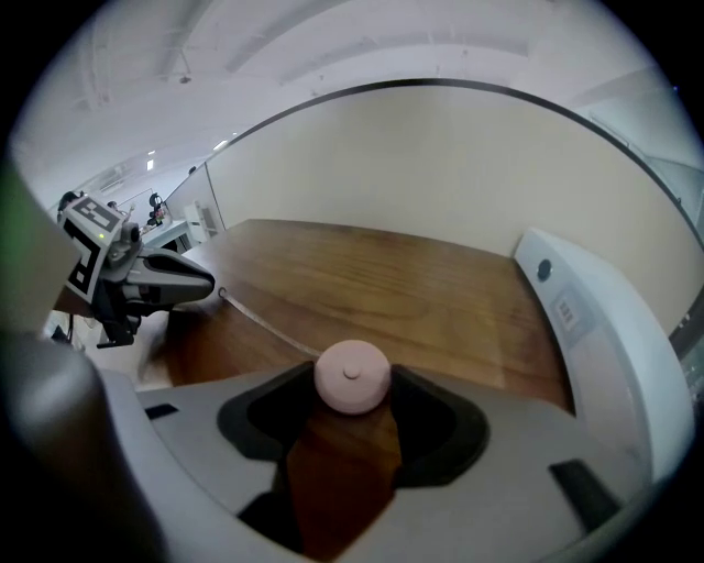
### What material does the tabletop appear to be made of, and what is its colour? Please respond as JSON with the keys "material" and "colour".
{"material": "wood", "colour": "brown"}

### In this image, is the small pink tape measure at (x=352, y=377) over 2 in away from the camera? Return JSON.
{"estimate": true}

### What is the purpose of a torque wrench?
A torque wrench is used to tighten a fastener to a specified torque.

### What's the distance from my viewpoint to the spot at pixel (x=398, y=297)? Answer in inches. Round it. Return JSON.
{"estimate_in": 7}

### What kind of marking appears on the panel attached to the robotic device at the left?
Black-and-white square fiducial markers

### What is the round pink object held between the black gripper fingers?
A tape measure

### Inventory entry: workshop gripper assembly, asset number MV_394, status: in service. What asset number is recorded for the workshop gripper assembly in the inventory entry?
The recorded asset number is MV_394.

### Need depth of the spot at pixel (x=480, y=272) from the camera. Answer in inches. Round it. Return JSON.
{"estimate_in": 8}

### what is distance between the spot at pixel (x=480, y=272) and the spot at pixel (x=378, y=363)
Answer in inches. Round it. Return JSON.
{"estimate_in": 8}

